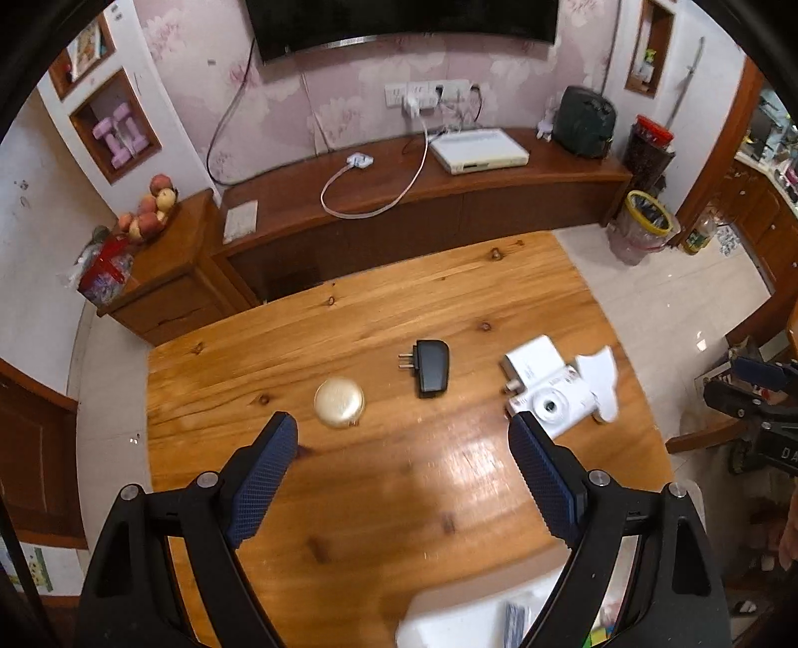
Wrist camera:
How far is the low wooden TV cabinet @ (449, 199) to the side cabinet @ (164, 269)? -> I get 887 millimetres.
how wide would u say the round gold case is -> It measures about 51 millimetres.
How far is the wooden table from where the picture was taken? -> It's about 268 millimetres away.
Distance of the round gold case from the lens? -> The camera is 289 millimetres from the round gold case.
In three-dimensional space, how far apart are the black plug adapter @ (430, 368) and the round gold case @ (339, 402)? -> Estimated: 95 millimetres.
